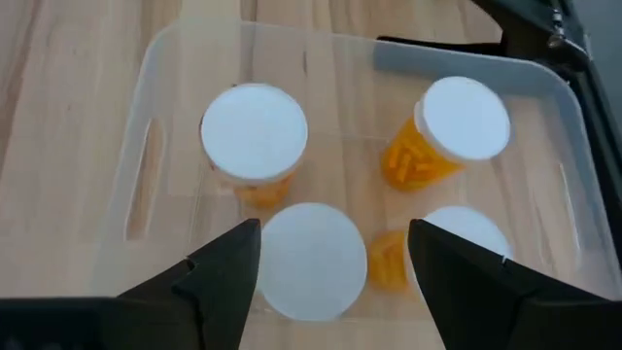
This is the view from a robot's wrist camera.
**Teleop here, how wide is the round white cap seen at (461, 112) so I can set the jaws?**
Edge to edge, the round white cap seen at (461, 112) spans 4.5 cm.

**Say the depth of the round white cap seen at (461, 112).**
The z-distance from the camera to the round white cap seen at (461, 112) is 15.3 cm.

